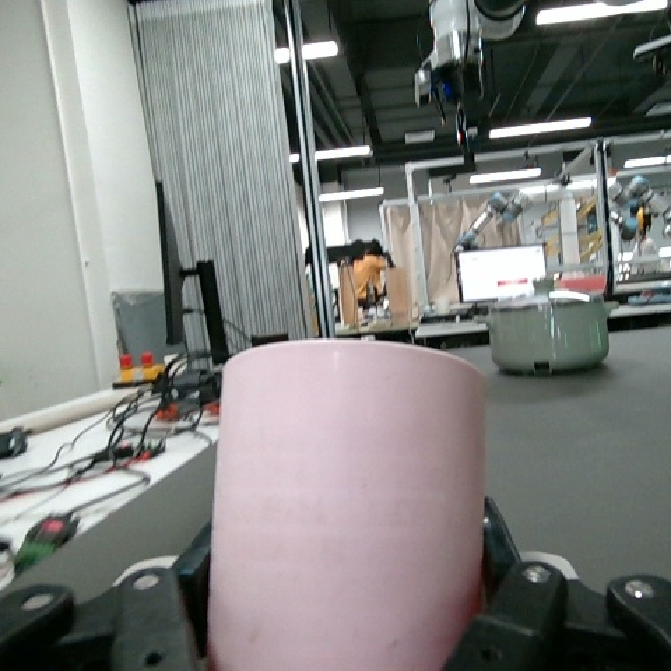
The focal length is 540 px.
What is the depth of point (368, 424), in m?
0.109
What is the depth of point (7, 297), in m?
2.426
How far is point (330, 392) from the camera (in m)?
0.110
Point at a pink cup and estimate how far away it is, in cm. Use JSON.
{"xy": [348, 506], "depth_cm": 10.6}
